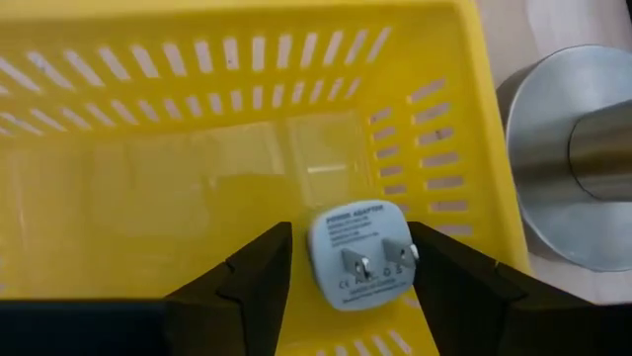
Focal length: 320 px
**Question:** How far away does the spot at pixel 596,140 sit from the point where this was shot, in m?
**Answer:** About 0.109 metres

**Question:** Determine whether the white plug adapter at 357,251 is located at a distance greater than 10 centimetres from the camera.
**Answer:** No

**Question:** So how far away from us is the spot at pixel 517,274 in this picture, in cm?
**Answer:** About 6.8 centimetres

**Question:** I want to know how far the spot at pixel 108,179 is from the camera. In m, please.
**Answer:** About 0.103 metres

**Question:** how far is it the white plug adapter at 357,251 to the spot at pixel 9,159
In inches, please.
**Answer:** About 4.3 inches

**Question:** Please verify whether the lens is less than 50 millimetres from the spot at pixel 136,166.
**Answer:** No

